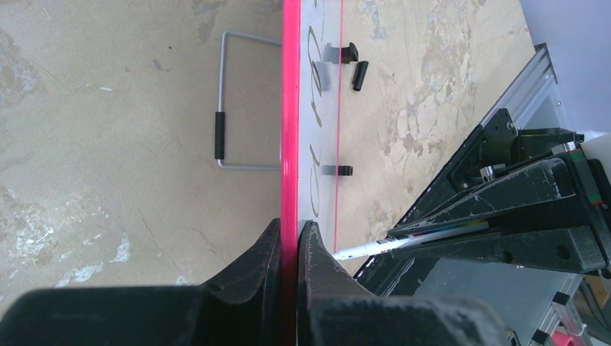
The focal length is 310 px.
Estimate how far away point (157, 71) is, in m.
0.313
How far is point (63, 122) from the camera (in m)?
0.279
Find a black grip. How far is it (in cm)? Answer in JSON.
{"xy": [219, 117], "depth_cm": 34.4}
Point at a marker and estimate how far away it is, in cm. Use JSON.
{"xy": [376, 248], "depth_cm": 24.2}
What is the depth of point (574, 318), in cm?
78.0
